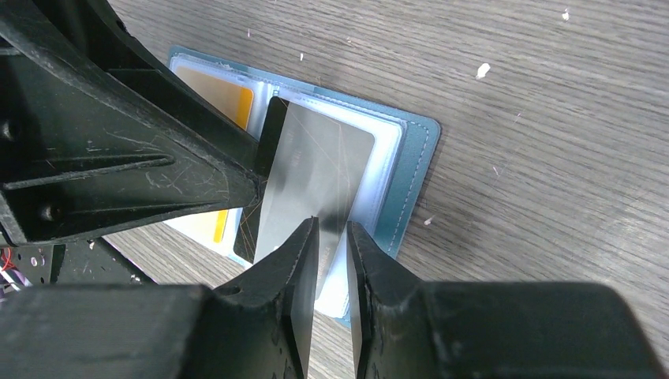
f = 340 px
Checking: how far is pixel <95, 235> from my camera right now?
~12.4 cm
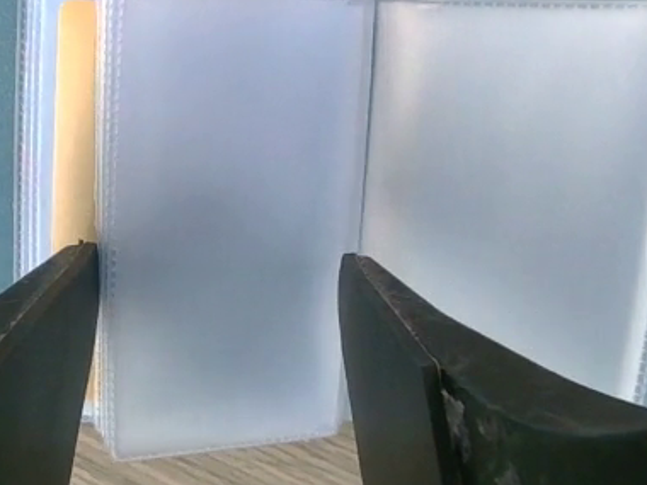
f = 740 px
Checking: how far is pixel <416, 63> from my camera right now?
~14.8 cm
